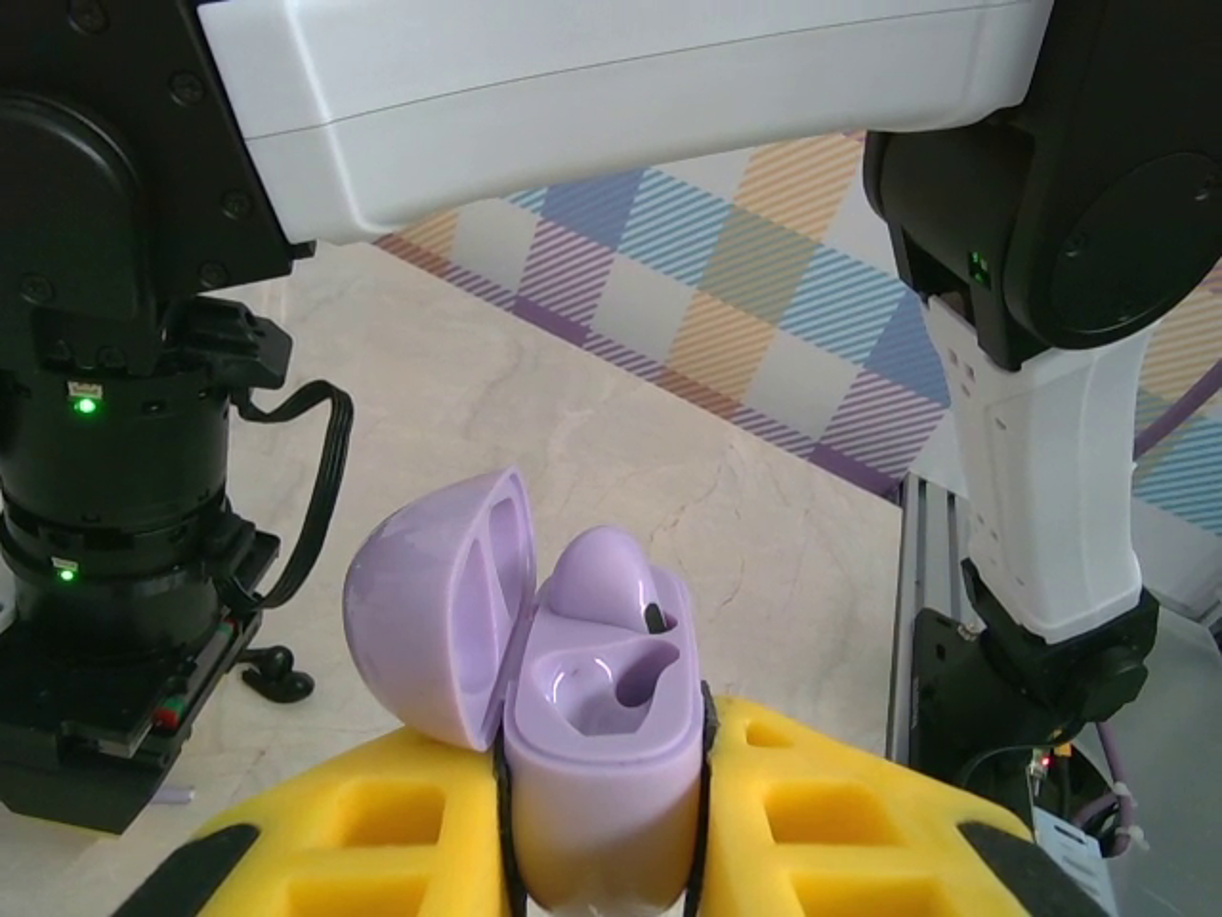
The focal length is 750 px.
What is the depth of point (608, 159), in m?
0.174
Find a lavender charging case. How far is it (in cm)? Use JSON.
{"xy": [579, 663], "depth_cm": 8.0}
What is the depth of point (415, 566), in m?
0.070
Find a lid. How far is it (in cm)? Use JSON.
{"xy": [440, 587], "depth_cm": 6.7}
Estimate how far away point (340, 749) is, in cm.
33.5
